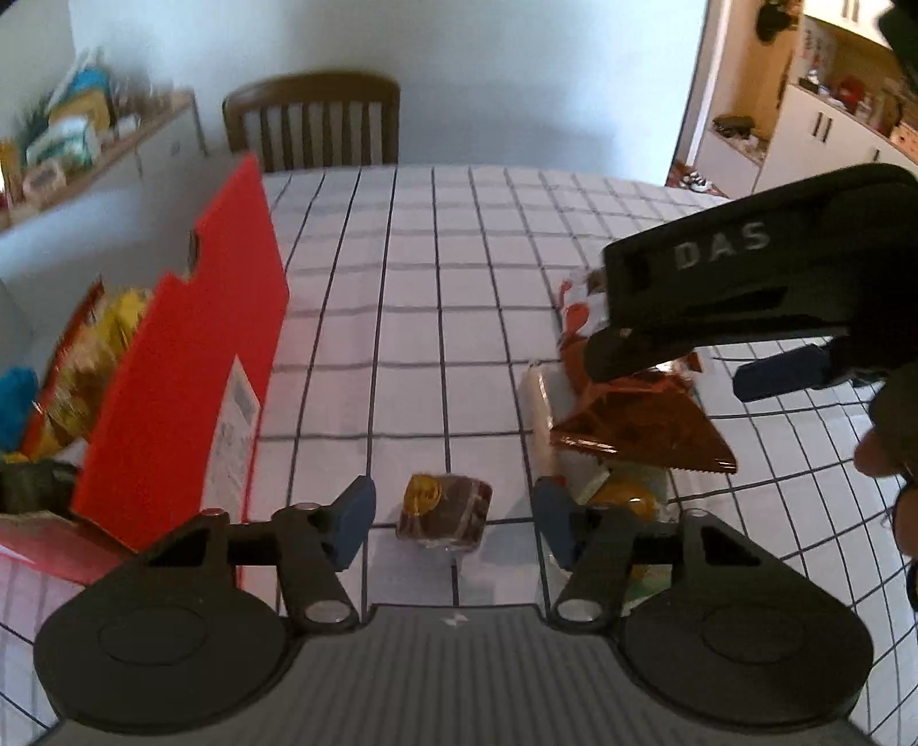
How far do you reckon the bench near 311,88 is from the yellow snack bag near 92,355? Answer: 914 mm
How wide should I open the fingers to get around the small brown wrapped cake near 444,507? Answer: 34 mm
